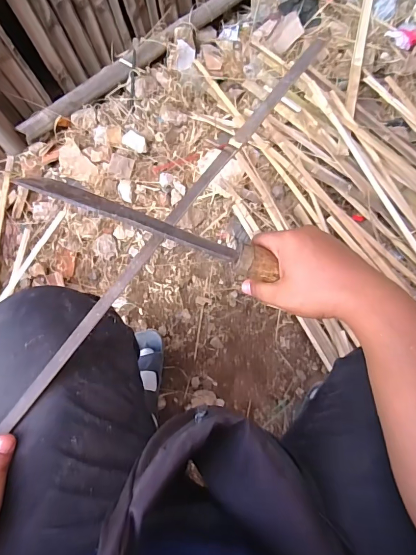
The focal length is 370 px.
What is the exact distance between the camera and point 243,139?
391mm

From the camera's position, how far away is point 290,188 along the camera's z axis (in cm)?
83.2

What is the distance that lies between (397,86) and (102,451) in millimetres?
968

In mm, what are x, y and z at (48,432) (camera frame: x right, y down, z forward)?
(-148, 143, 349)

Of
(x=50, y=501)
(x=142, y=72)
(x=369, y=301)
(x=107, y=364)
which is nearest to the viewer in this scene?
(x=369, y=301)

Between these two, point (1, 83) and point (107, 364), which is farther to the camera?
point (1, 83)

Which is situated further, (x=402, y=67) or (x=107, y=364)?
(x=402, y=67)

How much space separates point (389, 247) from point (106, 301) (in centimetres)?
64.1

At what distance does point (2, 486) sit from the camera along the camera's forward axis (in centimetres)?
32.8

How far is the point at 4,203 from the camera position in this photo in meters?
0.83

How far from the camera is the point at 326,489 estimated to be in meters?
0.35

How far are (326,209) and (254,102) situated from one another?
33.6 cm

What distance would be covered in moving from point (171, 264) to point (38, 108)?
480 millimetres

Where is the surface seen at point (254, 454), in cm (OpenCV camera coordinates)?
(3.8, 14.6, 31.1)

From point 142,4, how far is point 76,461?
0.96 m

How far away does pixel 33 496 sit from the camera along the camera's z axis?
337 mm

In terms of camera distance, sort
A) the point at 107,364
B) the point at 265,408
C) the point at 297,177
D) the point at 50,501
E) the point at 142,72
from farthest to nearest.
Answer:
the point at 142,72, the point at 297,177, the point at 265,408, the point at 107,364, the point at 50,501

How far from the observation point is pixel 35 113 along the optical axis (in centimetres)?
85.2

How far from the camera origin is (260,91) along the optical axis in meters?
0.89

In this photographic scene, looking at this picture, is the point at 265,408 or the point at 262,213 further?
the point at 262,213

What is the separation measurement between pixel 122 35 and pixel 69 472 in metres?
0.94

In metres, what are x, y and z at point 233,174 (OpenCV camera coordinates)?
(0.060, -0.238, 0.855)

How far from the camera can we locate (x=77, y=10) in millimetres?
784
